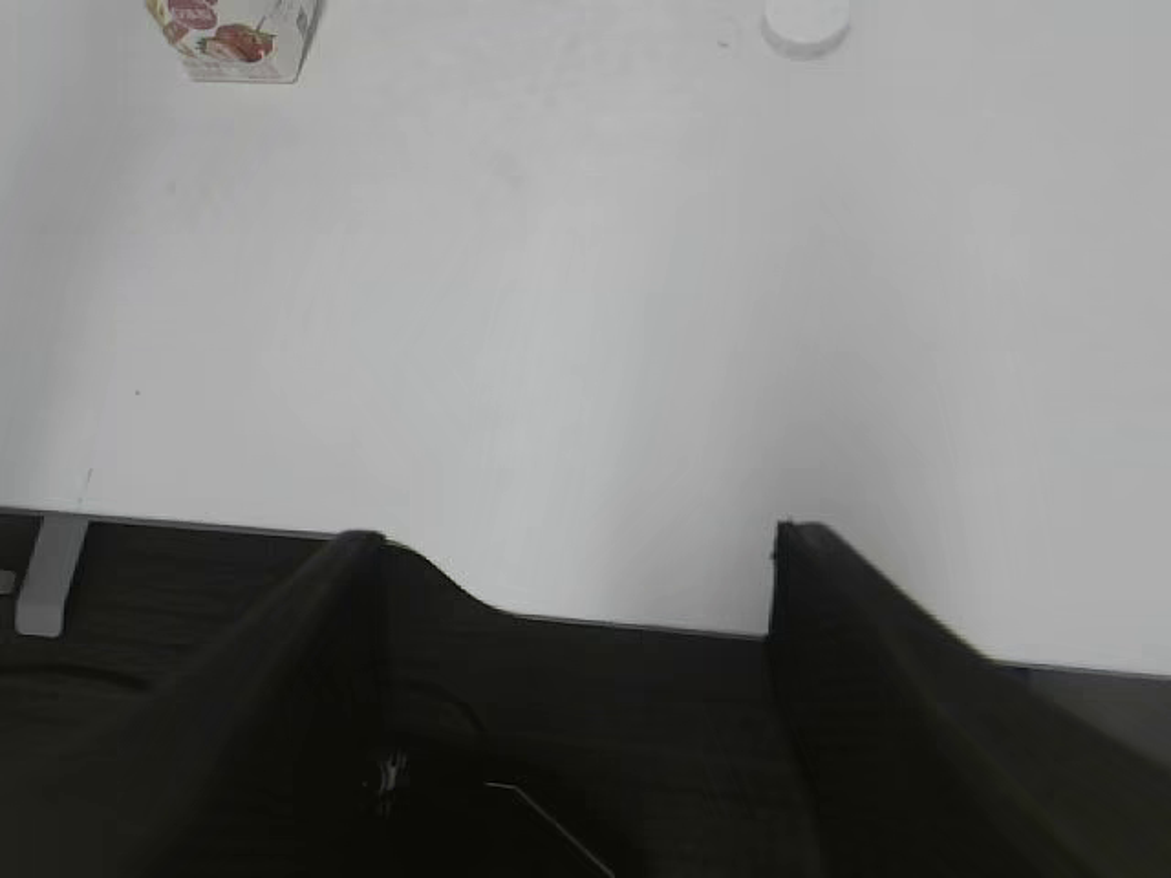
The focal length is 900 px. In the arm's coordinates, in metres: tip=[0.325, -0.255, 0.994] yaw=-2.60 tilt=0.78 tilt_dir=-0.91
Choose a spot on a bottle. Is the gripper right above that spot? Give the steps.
Bottle: pixel (235, 42)
Going straight down, the gripper lands at: (670, 713)
Error right in the picture ≈ -0.171 m
Error up in the picture ≈ 0.276 m
Picture right, in the arm's axes = (cos(yaw), sin(yaw)) = (cos(-2.60), sin(-2.60)) = (-0.857, -0.516)
Picture up, in the arm's axes = (-sin(yaw), cos(yaw)) = (0.516, -0.857)
Move = error right × picture right + error up × picture up = -0.171 × (-0.857, -0.516) + 0.276 × (0.516, -0.857) = (0.289, -0.148) m
Goal = tip + move = (0.325, -0.255) + (0.289, -0.148) = (0.614, -0.403) m
Length of the move = √(0.289² + (-0.148)²) = 0.325 m
Lined up (within 0.02 m)? 0.325 ≥ 0.02, so no
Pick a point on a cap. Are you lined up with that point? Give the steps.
Cap: pixel (807, 28)
Going straight down, the gripper lands at: (670, 713)
Error right in the picture ≈ 0.085 m
Error up in the picture ≈ 0.281 m
Picture right, in the arm's axes = (cos(yaw), sin(yaw)) = (cos(-2.60), sin(-2.60)) = (-0.857, -0.516)
Picture up, in the arm's axes = (-sin(yaw), cos(yaw)) = (0.516, -0.857)
Move = error right × picture right + error up × picture up = 0.085 × (-0.857, -0.516) + 0.281 × (0.516, -0.857) = (0.072, -0.285) m
Goal = tip + move = (0.325, -0.255) + (0.072, -0.285) = (0.397, -0.540) m
Length of the move = √(0.072² + (-0.285)²) = 0.294 m
Lined up (within 0.02 m)? 0.294 ≥ 0.02, so no
